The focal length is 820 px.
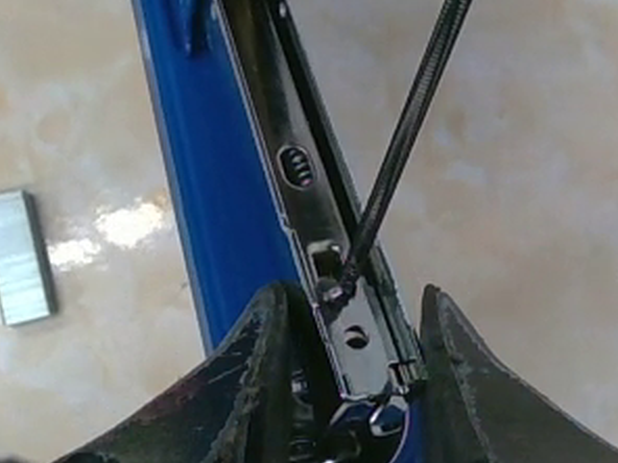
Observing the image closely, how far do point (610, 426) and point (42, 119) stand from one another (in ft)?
0.64

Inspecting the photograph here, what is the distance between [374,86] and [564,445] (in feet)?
0.61

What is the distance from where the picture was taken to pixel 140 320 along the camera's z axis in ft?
0.78

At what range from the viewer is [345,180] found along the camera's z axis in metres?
0.14

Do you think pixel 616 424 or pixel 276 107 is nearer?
pixel 276 107

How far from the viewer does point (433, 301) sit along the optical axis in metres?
0.14

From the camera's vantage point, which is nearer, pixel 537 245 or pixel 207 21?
pixel 207 21

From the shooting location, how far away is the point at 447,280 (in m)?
0.25

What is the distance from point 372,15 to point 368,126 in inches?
1.41

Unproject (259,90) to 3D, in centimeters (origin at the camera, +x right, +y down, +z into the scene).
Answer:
(-0.8, -2.5, 14.5)

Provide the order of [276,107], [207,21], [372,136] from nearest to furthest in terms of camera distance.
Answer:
[276,107]
[207,21]
[372,136]

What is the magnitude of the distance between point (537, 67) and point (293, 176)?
0.15 metres

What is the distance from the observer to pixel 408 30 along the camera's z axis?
25.6 cm

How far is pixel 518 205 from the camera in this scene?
0.837ft

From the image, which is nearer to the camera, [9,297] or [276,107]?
[276,107]

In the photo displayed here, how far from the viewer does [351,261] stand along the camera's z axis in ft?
0.44

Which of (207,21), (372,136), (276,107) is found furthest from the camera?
(372,136)

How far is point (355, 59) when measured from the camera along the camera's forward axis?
25.3 cm

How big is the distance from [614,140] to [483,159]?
47 mm

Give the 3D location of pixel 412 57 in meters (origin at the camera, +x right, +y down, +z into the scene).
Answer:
(0.033, -0.055, 0.256)

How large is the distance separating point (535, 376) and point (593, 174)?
6.8 centimetres

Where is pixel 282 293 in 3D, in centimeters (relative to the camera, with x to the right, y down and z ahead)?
(-0.4, 1.0, 14.2)

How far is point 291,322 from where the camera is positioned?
0.14 meters
